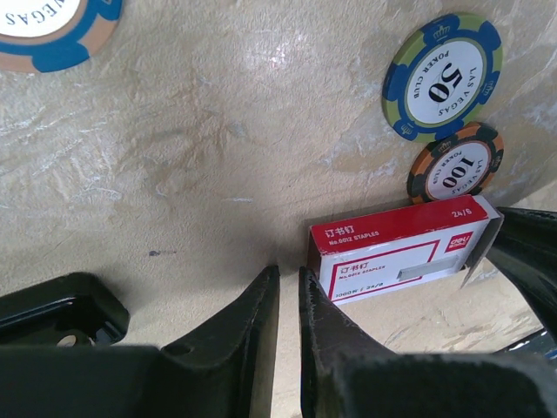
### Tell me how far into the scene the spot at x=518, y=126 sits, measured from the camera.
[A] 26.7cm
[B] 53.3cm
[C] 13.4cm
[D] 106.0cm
C

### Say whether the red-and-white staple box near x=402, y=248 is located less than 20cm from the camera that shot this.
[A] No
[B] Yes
B

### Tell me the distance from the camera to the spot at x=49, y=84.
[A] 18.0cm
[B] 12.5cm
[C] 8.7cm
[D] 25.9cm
C

